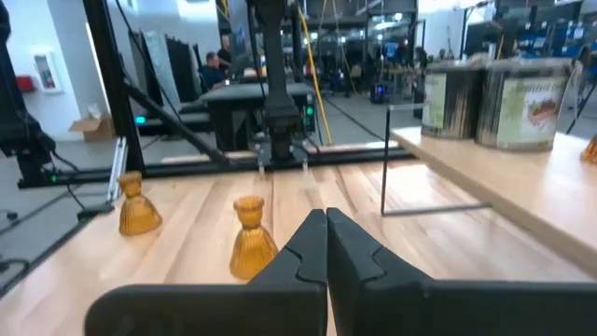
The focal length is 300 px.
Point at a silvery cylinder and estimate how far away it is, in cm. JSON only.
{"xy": [525, 83], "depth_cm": 30.4}
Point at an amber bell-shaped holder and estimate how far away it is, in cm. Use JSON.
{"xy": [140, 216], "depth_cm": 49.9}
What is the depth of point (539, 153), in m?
0.322
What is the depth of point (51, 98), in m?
4.658
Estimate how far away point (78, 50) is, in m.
4.837
